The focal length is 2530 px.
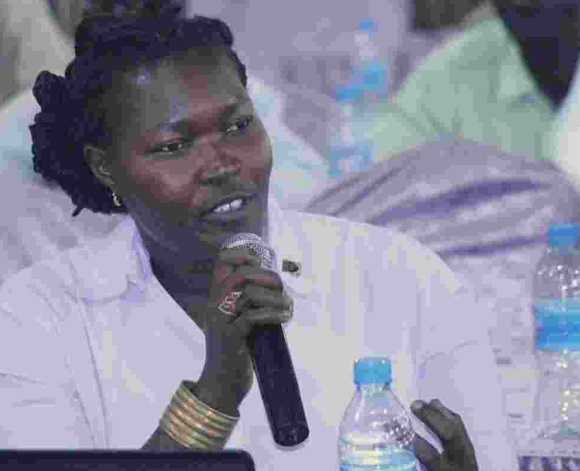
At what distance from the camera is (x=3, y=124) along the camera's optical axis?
6005 mm

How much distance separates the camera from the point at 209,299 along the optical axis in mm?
2908

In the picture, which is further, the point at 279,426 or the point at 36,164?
the point at 36,164

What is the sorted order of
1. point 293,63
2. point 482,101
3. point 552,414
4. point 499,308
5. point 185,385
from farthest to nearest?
point 293,63
point 482,101
point 499,308
point 552,414
point 185,385

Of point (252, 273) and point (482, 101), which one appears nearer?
point (252, 273)

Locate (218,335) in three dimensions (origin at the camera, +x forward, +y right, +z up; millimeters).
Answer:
(2959, -83, -117)

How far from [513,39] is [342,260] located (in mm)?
4791

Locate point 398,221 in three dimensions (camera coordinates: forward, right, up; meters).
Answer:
(5.86, 0.25, 0.03)

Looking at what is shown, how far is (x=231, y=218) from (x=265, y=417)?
458 mm

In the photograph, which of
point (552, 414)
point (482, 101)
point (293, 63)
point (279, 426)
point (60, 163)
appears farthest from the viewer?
point (293, 63)

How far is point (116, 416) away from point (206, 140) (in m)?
0.47

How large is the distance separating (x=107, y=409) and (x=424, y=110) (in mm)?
4946

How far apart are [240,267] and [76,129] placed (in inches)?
35.2

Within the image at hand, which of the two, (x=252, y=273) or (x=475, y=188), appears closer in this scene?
(x=252, y=273)

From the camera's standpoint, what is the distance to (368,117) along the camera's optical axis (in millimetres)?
9265

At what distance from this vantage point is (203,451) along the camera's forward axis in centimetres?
225

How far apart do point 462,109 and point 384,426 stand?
207 inches

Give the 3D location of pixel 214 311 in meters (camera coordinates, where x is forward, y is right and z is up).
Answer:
(2.90, -0.09, -0.09)

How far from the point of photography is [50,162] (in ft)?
12.5

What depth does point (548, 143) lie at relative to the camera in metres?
8.08

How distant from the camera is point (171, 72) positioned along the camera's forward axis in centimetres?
346

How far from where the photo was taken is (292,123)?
8.21 m

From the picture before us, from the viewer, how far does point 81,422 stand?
141 inches
